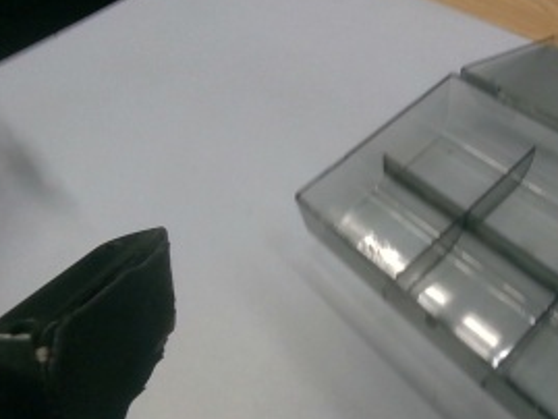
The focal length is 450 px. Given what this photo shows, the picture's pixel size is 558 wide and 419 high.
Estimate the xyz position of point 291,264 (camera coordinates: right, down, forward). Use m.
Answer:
(0.008, 0.032, 0.259)

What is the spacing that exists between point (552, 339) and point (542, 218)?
0.07 m

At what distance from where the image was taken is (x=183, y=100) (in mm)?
371

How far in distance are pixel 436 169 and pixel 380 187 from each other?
0.04 m

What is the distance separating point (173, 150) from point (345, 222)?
146 millimetres

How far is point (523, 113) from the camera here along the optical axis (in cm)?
22.8

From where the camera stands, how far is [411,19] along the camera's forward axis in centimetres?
36.8

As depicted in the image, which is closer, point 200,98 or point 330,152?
point 330,152

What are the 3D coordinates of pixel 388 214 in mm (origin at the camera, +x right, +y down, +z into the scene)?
(65, 3, 260)

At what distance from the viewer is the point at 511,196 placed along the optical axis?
0.801 feet

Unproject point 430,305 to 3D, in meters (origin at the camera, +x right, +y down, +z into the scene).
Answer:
(0.078, 0.049, 0.221)

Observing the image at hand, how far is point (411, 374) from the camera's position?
8.13 inches

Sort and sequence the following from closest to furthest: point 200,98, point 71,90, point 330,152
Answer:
point 330,152
point 200,98
point 71,90

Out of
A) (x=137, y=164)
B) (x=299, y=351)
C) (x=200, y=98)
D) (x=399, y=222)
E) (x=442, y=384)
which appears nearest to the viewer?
(x=442, y=384)

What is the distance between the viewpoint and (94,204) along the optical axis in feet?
1.07

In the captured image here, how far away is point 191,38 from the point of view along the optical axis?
1.385ft

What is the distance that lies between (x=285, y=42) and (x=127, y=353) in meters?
0.36

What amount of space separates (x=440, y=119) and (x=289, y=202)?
0.11 meters

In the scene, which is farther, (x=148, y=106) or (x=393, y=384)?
(x=148, y=106)

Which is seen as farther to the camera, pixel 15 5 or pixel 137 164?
pixel 15 5

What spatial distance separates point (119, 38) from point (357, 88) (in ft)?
0.81

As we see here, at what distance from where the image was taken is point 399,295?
19.7cm

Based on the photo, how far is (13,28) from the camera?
20.46 inches
